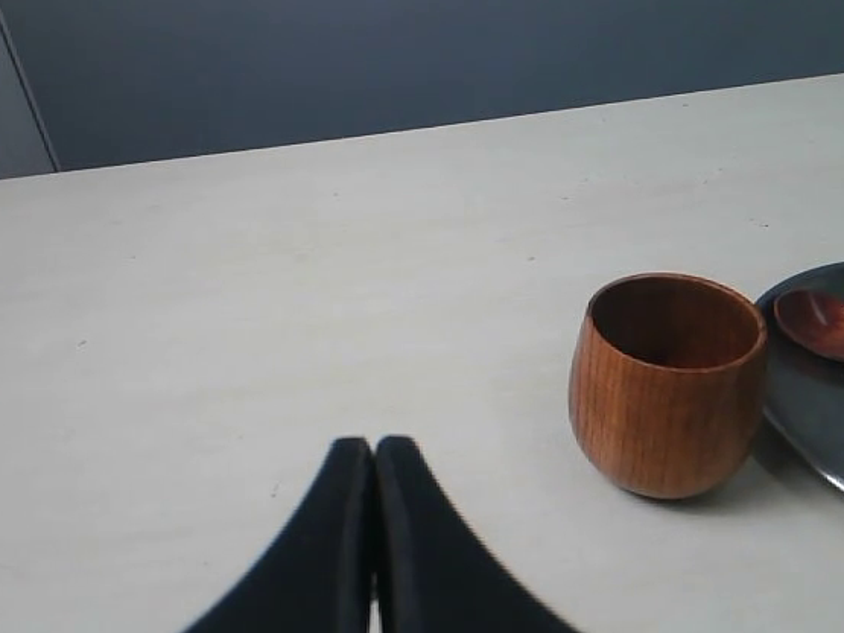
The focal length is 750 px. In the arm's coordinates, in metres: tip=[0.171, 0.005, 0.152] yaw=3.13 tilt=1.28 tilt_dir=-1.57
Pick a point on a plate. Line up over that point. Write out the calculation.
Plate: at (811, 388)
Where the gripper would land: below the image
Offset right in the image ≈ 0.204 m
Offset up in the image ≈ 0.185 m
Image right, in the arm's axes = (cos(yaw), sin(yaw)) = (cos(3.13), sin(3.13)) = (-1.000, 0.012)
Image up, in the arm's axes = (-sin(yaw), cos(yaw)) = (-0.012, -1.000)
Move = offset right × image right + offset up × image up = 0.204 × (-1.000, 0.012) + 0.185 × (-0.012, -1.000) = (-0.206, -0.183) m
Target = tip + move = (0.171, 0.005) + (-0.206, -0.183) = (-0.035, -0.178) m
Distance to move = √((-0.206)² + (-0.183)²) = 0.276 m
Lined up already (within 0.02 m)? 0.276 ≥ 0.02, so no
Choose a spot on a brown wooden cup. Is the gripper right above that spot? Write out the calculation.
Brown wooden cup: at (651, 403)
Where the gripper would land: below the image
Offset right in the image ≈ 0.103 m
Offset up in the image ≈ 0.129 m
Image right, in the arm's axes = (cos(yaw), sin(yaw)) = (cos(3.13), sin(3.13)) = (-1.000, 0.012)
Image up, in the arm's axes = (-sin(yaw), cos(yaw)) = (-0.012, -1.000)
Move = offset right × image right + offset up × image up = 0.103 × (-1.000, 0.012) + 0.129 × (-0.012, -1.000) = (-0.105, -0.128) m
Target = tip + move = (0.171, 0.005) + (-0.105, -0.128) = (0.066, -0.123) m
Distance to move = √((-0.105)² + (-0.128)²) = 0.166 m
Lined up (within 0.02 m)? 0.166 ≥ 0.02, so no
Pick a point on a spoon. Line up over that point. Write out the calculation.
Spoon: at (814, 320)
Where the gripper would land: below the image
Offset right in the image ≈ 0.225 m
Offset up in the image ≈ 0.231 m
Image right, in the arm's axes = (cos(yaw), sin(yaw)) = (cos(3.13), sin(3.13)) = (-1.000, 0.012)
Image up, in the arm's axes = (-sin(yaw), cos(yaw)) = (-0.012, -1.000)
Move = offset right × image right + offset up × image up = 0.225 × (-1.000, 0.012) + 0.231 × (-0.012, -1.000) = (-0.228, -0.228) m
Target = tip + move = (0.171, 0.005) + (-0.228, -0.228) = (-0.057, -0.223) m
Distance to move = √((-0.228)² + (-0.228)²) = 0.322 m
Lined up already (within 0.02 m)? 0.322 ≥ 0.02, so no
